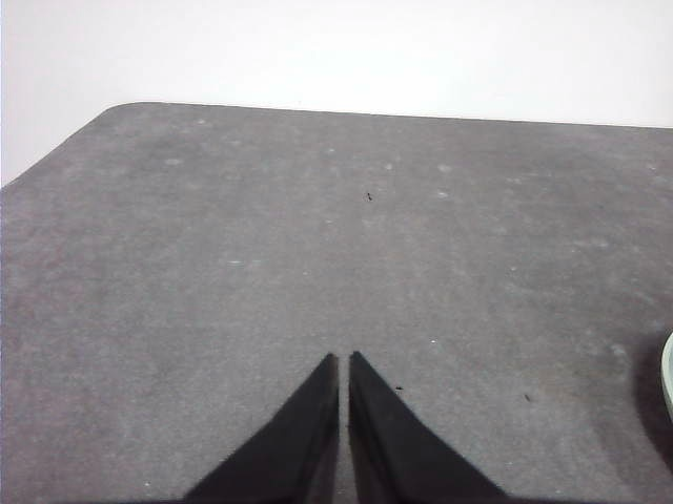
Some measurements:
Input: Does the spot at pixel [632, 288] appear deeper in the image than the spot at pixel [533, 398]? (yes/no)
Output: yes
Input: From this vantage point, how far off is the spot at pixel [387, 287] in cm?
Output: 35.0 centimetres
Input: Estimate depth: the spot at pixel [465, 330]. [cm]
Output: 31.5 centimetres
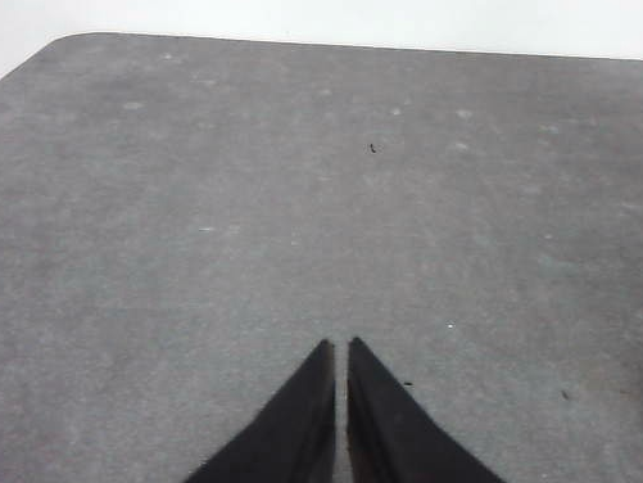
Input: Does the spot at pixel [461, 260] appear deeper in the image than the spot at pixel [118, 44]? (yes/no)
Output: no
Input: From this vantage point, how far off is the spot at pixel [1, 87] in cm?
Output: 53.7 centimetres
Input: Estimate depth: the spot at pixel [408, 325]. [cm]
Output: 30.2 centimetres
